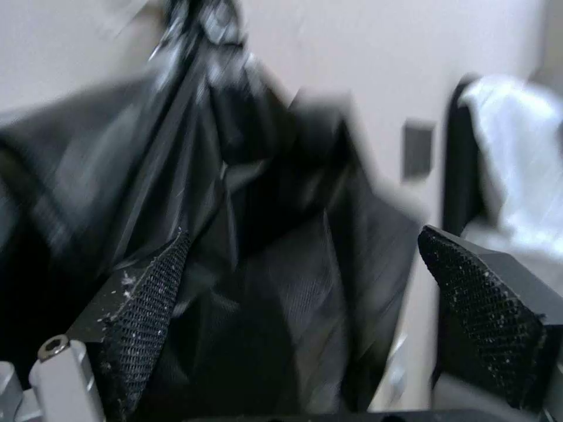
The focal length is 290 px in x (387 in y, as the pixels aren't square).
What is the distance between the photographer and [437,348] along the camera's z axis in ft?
2.043

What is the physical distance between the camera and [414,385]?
610mm

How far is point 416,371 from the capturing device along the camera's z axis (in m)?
0.604
